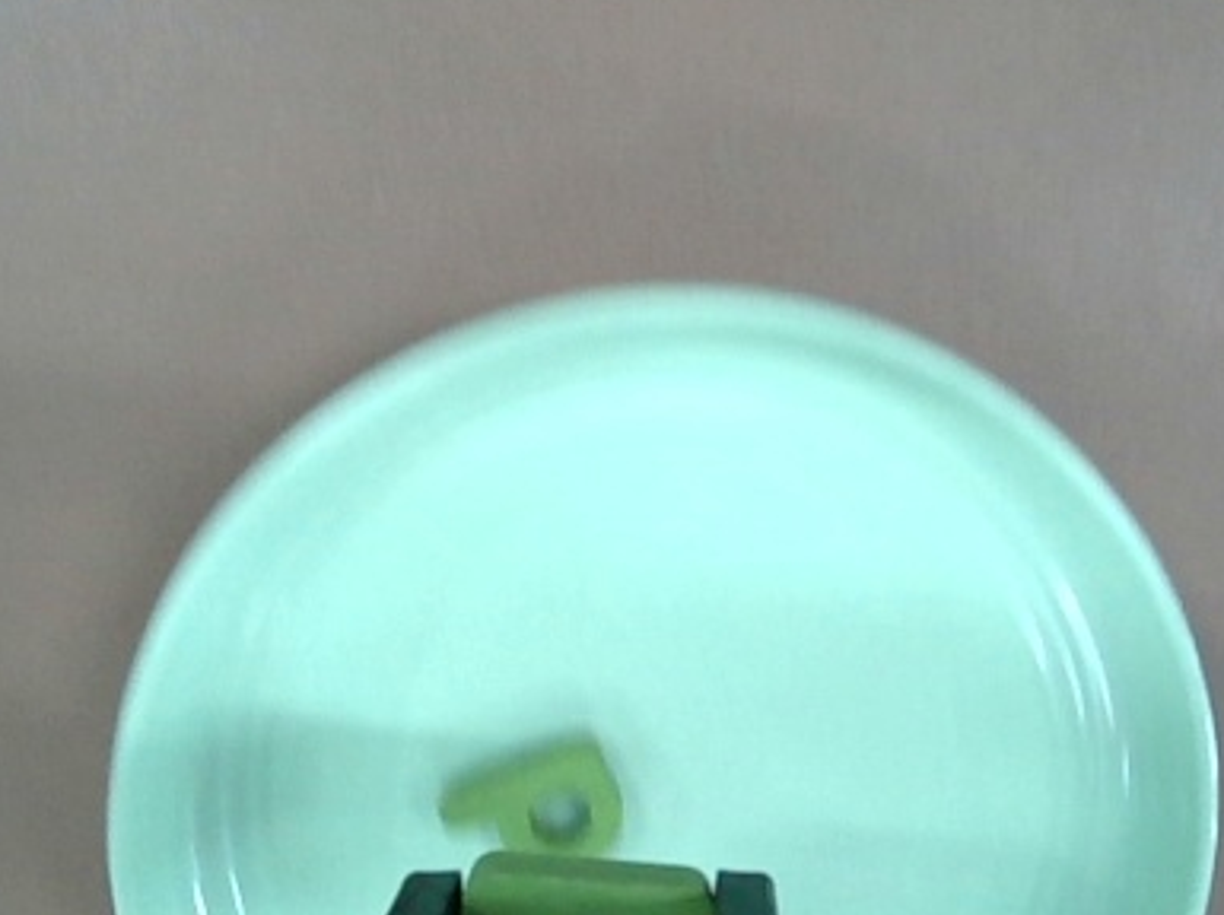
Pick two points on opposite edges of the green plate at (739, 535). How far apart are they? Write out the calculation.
True size ≈ 18.5 cm
Edge pixels: (136, 676), (1204, 687)
Apparent size = √((1204 - 136)² + (687 - 676)²) = 1068 px
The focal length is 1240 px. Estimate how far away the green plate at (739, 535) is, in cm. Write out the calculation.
Distance = focal length × true size / apparent size = 1240 × 18.5 / 1068 = 21.5 cm
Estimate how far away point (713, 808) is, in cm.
24.1
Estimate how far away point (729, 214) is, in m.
0.23
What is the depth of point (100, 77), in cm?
21.6
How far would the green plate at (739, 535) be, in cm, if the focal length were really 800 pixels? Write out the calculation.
Distance = focal length × true size / apparent size = 800 × 18.5 / 1068 = 13.9 cm
